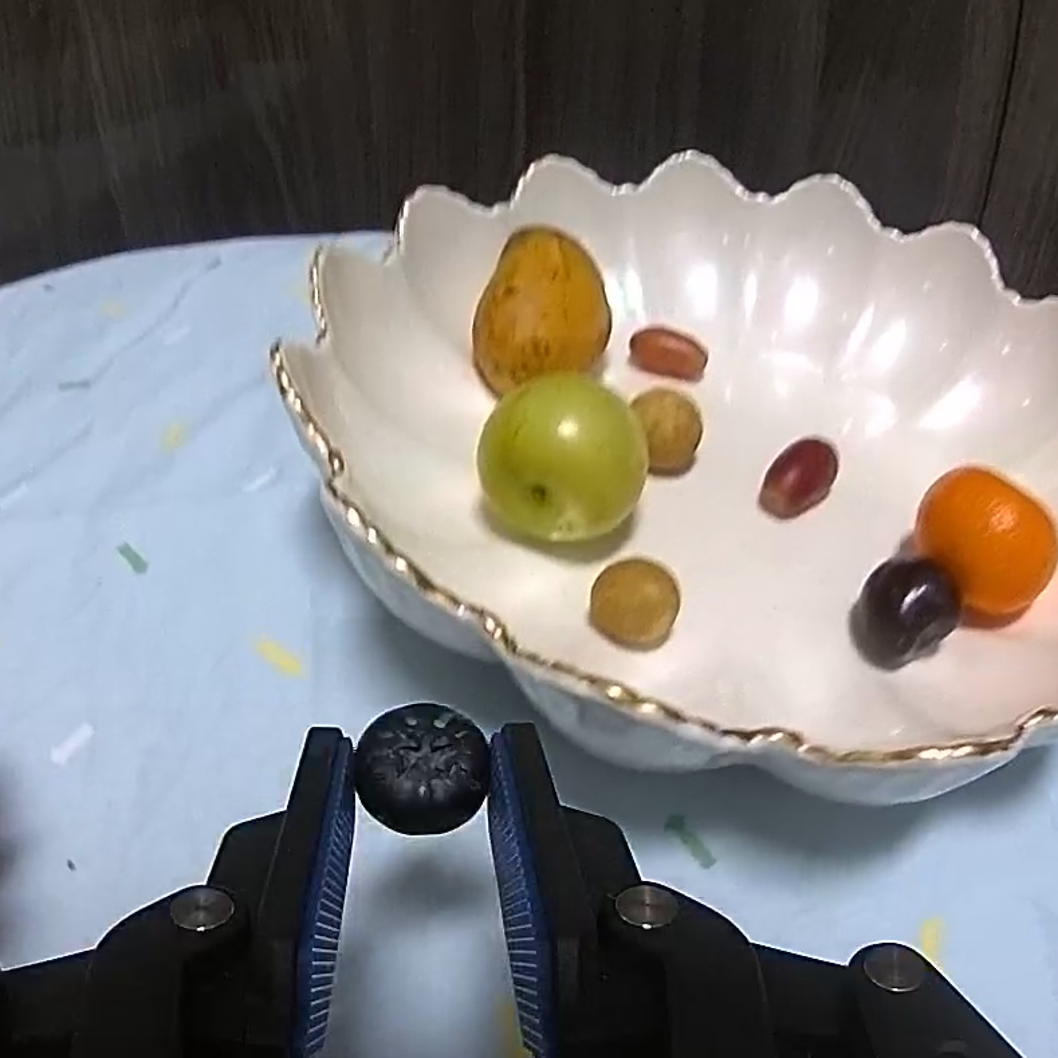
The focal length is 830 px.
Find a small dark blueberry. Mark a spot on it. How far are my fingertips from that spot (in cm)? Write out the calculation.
Where the fingertips would meet: pixel (425, 758), depth: about 12.9 cm
Small dark blueberry: pixel (420, 766), depth: about 11.6 cm
Forward = object depth - fingertip depth = 11.6 - 12.9 = -1.3 cm
Right of the fingertips: about -0.1 cm
Down from the fingertips: about -0.3 cm
Straight-line distance = sqrt(forward^2 + right^2 + down^2) = sqrt((-1.3)^2 + (-0.1)^2 + (-0.3)^2) = 1.3 cm
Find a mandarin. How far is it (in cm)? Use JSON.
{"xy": [987, 545], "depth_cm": 18.4}
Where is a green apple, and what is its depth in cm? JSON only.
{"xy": [558, 457], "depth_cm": 21.5}
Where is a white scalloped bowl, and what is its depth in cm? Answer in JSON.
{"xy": [834, 309], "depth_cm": 29.8}
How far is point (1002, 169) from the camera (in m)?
0.308
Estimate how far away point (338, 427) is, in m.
0.217
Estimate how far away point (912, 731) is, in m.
0.171
